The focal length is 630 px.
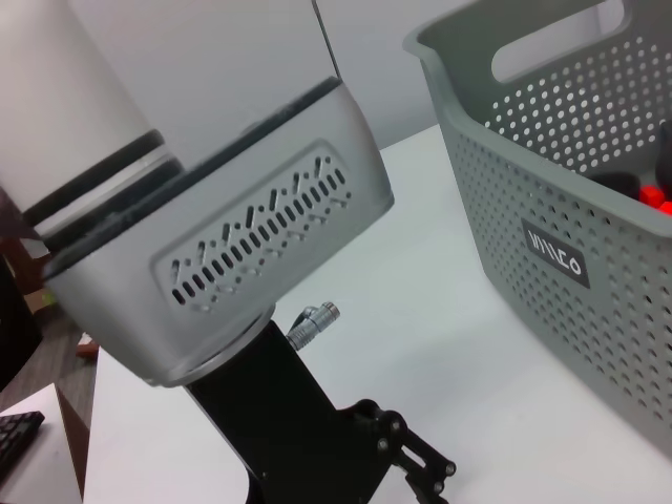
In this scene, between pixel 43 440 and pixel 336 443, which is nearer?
pixel 336 443

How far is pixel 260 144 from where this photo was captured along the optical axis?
0.212 meters

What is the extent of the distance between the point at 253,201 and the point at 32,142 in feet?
0.240

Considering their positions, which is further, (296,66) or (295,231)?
(296,66)

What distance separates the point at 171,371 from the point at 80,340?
210.2cm

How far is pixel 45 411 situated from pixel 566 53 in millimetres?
833

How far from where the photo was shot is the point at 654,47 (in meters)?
0.485

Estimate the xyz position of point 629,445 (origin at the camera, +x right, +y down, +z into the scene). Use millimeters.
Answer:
(150, 100, 336)

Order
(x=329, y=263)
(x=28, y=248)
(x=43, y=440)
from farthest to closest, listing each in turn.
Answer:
(x=28, y=248)
(x=43, y=440)
(x=329, y=263)

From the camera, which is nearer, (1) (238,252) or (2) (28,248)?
(1) (238,252)

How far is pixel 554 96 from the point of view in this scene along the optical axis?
48.1 centimetres

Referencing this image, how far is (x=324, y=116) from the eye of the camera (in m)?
0.218

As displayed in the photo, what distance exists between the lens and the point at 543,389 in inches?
15.22

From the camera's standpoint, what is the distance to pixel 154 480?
44.0cm

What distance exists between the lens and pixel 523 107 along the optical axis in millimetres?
478

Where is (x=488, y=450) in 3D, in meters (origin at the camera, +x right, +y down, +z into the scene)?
(0.083, 0.111, 0.364)

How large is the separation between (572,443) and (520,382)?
55mm

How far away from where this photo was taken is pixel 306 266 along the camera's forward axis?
0.224 m

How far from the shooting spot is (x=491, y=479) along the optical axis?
34.9 centimetres

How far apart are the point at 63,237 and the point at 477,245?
31.7 cm

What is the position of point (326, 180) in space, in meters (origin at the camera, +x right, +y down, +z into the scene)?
(-0.006, -0.026, 0.220)

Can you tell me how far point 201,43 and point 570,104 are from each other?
1.433 ft

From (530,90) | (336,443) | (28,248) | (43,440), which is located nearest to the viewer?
(336,443)
